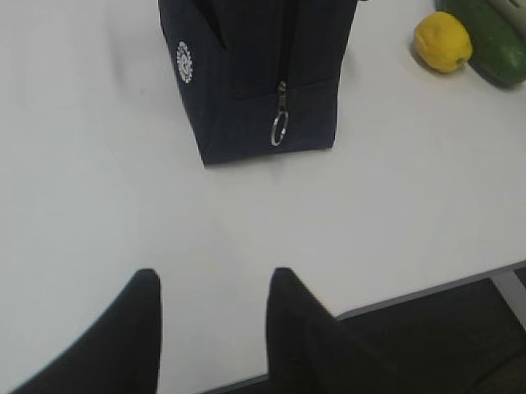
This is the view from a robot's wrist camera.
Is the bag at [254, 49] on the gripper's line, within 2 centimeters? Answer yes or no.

no

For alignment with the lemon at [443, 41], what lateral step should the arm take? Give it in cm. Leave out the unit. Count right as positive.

22.0

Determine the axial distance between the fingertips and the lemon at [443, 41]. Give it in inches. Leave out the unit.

15.3

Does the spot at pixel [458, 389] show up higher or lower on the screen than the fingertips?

lower

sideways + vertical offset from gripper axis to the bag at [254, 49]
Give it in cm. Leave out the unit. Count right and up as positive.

2.9, 3.5

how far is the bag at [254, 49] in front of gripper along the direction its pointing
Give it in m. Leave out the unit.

0.235

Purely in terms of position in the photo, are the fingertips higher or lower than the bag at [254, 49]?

lower

